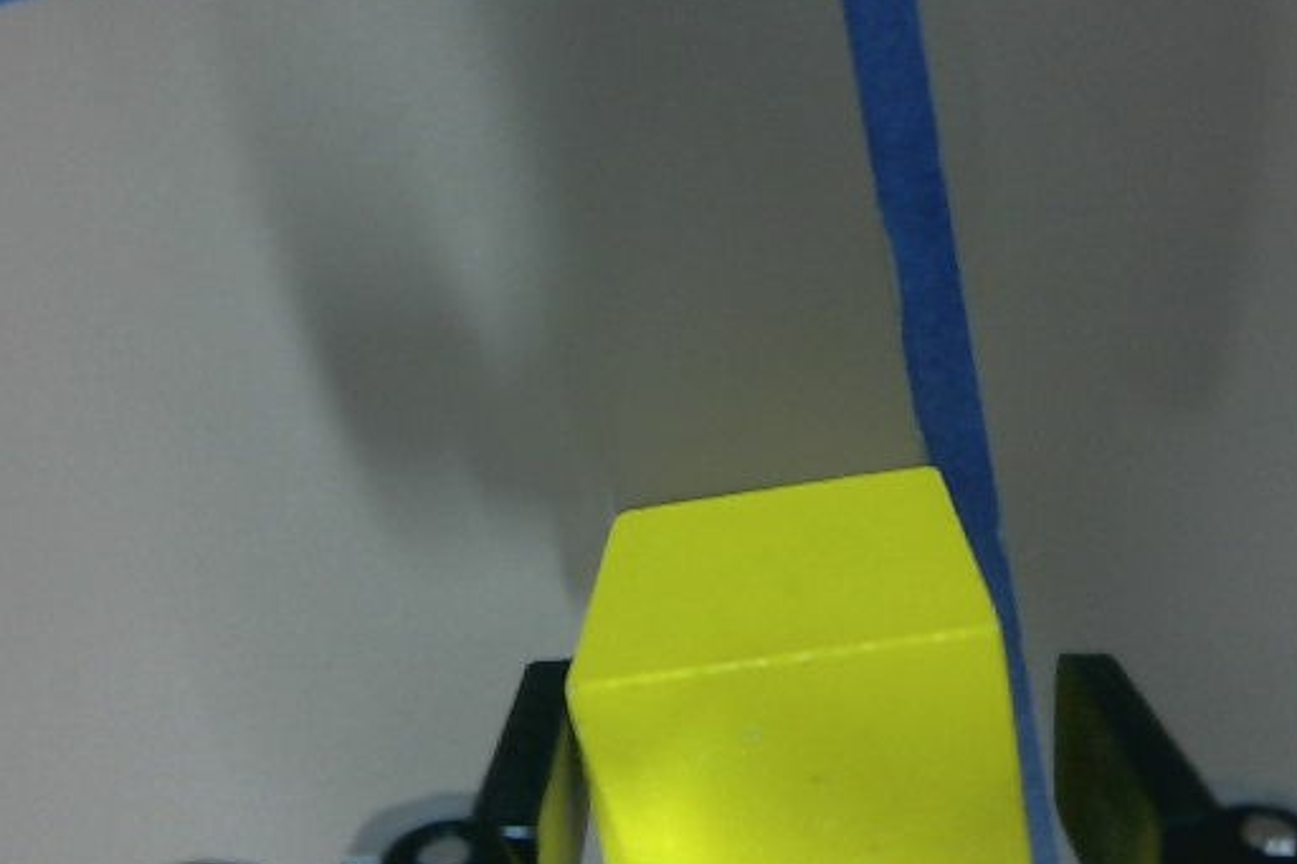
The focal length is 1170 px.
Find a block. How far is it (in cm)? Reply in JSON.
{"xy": [791, 713], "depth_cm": 13.3}
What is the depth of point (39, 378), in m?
0.177
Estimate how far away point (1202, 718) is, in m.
0.185
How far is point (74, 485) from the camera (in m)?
0.181
